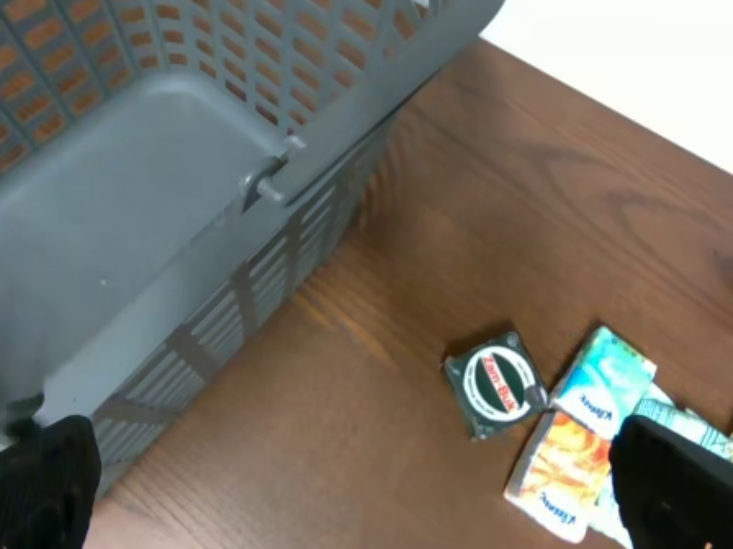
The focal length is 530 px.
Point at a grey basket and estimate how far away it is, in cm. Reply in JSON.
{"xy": [170, 97], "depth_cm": 46.8}
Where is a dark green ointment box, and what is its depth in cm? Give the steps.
Position in the image: (494, 376)
Opposite edges: (479, 346), (513, 424)
Size in the image = √((513 - 479)² + (424 - 346)²) = 85 px
Actual size ≈ 6.1 cm
Distance = focal length · actual size / size in the image = 530 · 6.1 / 85 = 38.0 cm
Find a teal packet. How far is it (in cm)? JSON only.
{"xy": [599, 391], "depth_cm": 39.7}
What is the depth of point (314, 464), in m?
0.390
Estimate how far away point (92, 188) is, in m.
0.429
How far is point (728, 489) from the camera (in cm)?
6.6
